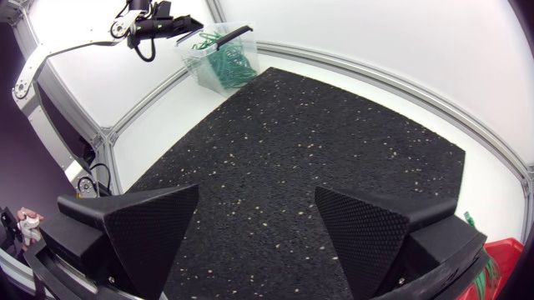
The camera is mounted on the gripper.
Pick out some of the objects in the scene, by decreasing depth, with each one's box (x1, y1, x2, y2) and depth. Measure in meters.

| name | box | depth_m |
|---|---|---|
| green cable | [192, 32, 257, 89] | 0.481 |
| clear plastic bin | [177, 22, 259, 97] | 0.453 |
| black speckled rubber mat | [130, 68, 465, 299] | 0.362 |

